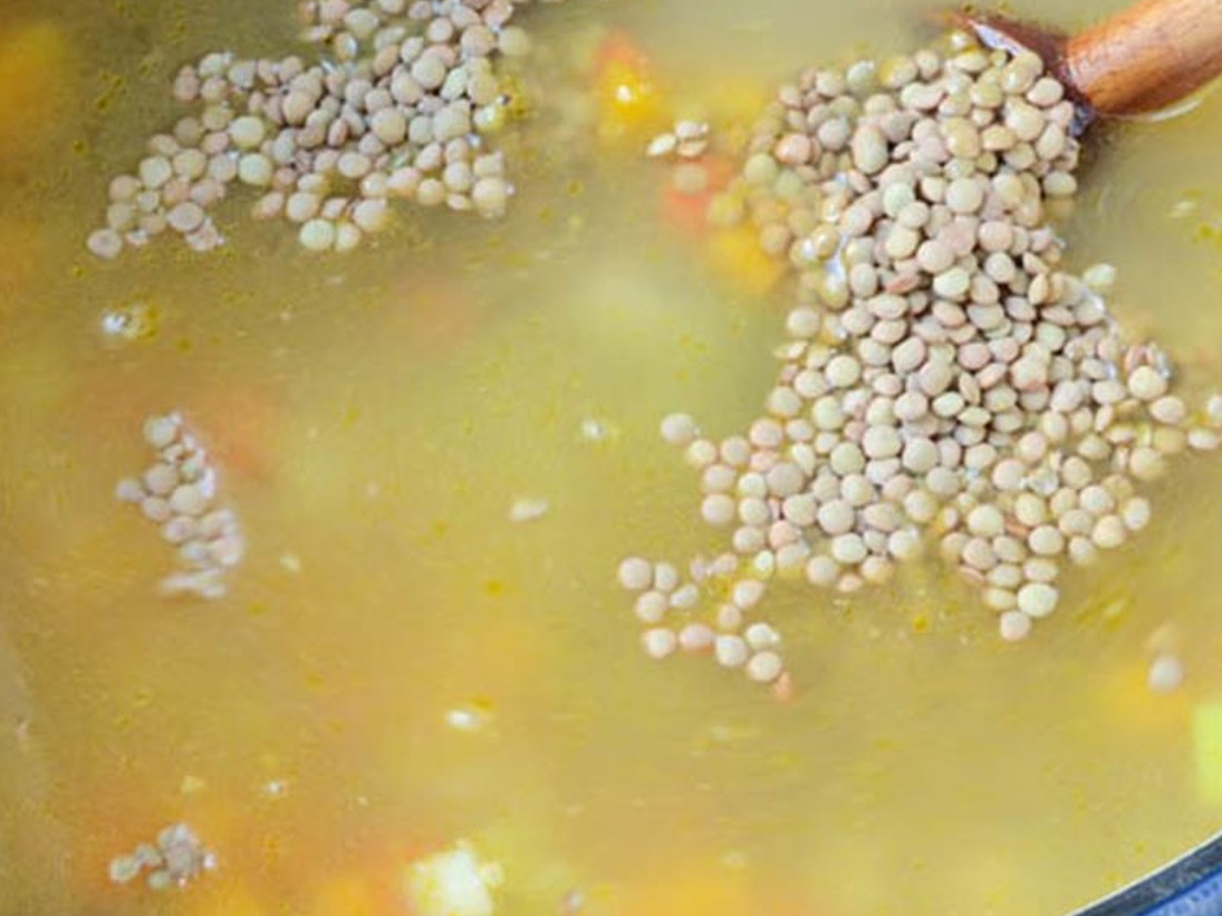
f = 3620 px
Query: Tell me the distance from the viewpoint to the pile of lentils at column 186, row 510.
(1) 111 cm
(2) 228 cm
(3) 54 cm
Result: (3)
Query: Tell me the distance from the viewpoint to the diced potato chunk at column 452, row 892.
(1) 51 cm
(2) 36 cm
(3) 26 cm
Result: (1)
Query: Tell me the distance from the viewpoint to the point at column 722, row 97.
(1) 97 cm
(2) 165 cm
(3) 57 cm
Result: (3)
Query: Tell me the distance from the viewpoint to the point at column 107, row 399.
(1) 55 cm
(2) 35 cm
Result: (1)
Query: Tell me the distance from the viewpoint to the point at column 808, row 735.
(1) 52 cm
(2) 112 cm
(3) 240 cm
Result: (1)
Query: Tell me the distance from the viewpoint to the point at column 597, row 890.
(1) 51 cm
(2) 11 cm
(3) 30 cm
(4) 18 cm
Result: (1)
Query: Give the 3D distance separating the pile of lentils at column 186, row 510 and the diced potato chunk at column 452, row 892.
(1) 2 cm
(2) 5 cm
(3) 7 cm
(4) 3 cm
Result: (3)
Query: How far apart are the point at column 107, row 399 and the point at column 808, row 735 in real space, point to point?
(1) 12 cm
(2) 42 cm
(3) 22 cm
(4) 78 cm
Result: (1)
